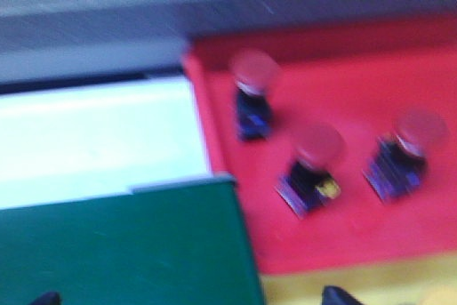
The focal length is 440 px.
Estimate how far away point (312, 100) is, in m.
0.447
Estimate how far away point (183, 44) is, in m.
0.429
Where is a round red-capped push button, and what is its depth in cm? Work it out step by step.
Position in the image: (254, 68)
Endpoints: (241, 83), (265, 52)
Apparent span = √((265 − 241)² + (83 − 52)²) = 39 px
Actual span ≈ 3.4 cm
Distance from the camera = focal length × actual span ÷ apparent span = 440 × 3.4 ÷ 39 = 38.4 cm
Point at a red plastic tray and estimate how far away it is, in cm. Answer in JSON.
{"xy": [350, 75], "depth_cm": 46.4}
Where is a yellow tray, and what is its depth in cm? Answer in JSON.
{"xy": [386, 286], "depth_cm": 34.8}
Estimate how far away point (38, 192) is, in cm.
39.6
